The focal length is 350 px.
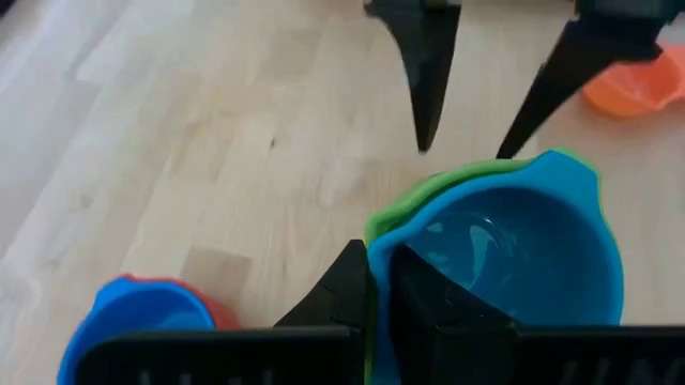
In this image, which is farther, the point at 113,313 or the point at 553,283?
the point at 113,313

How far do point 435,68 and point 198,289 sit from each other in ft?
0.659

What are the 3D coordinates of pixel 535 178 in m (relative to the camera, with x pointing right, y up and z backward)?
(0.051, 0.005, -0.092)

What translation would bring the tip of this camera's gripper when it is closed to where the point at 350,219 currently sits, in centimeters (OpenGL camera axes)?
(-0.6, 0.3, -13.4)

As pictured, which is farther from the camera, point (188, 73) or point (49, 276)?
point (188, 73)

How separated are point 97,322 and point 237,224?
0.330 ft

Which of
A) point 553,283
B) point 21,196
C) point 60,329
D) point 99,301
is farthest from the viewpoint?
point 21,196

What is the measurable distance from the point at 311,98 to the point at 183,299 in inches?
7.09

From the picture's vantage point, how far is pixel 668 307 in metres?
0.206

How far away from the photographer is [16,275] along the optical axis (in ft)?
0.813

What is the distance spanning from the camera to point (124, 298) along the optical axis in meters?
0.179

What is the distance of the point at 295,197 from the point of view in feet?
0.833

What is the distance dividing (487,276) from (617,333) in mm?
89

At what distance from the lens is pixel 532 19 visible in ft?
0.983

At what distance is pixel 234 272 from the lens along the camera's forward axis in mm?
236

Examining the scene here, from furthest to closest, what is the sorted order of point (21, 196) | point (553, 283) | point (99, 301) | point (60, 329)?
point (21, 196) > point (60, 329) > point (99, 301) > point (553, 283)

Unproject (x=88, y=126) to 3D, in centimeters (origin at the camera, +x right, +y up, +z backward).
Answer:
(-22.0, 6.0, -29.4)

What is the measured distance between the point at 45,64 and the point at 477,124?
39.7 cm

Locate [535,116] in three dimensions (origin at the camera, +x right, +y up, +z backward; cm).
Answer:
(7.9, 3.3, -14.3)

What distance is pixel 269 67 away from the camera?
30.2cm

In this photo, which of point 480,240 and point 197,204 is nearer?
point 480,240

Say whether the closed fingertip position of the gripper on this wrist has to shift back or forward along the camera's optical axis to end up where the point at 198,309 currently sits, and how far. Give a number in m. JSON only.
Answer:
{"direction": "forward", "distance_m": 0.071}

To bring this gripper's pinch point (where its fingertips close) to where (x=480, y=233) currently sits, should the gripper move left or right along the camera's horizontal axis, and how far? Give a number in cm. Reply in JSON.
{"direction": "right", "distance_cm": 3.7}

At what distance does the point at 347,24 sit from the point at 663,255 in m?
0.295

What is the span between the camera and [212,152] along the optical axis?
0.900ft

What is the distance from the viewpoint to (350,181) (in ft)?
0.838

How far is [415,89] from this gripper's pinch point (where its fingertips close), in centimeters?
9.1
